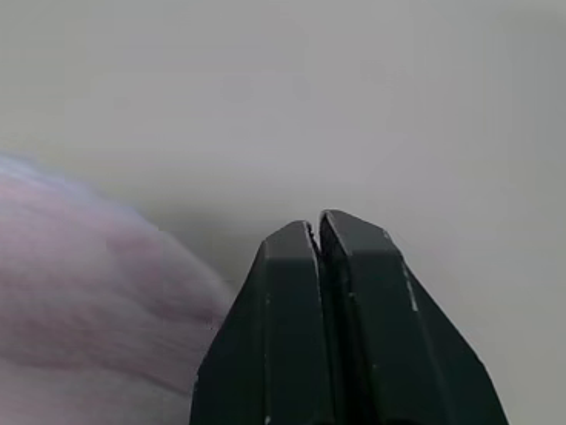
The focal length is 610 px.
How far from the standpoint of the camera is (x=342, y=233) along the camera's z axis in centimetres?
8.2

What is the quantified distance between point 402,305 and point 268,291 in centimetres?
1.5

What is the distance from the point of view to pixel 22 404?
0.083m

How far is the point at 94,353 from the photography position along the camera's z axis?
89 mm

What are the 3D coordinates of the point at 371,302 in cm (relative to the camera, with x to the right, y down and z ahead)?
(1.0, 1.0, 6.9)

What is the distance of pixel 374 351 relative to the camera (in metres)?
0.064

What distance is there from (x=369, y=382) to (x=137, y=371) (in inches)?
1.60

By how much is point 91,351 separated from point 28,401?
0.035 ft

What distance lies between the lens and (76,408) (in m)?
0.083

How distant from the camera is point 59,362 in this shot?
0.087 m

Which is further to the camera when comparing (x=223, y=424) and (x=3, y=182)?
(x=3, y=182)

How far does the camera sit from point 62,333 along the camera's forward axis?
0.293 feet

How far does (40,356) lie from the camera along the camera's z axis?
8.7cm

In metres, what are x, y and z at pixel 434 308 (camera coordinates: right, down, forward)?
(0.017, 0.011, 0.071)

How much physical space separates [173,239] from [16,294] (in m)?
0.025

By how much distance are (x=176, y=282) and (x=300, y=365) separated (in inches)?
1.48

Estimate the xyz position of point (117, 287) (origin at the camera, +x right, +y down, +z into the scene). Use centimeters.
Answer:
(-2.6, 1.2, 9.4)

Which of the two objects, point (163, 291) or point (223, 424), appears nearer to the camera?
point (223, 424)

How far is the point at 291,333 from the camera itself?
2.61 inches
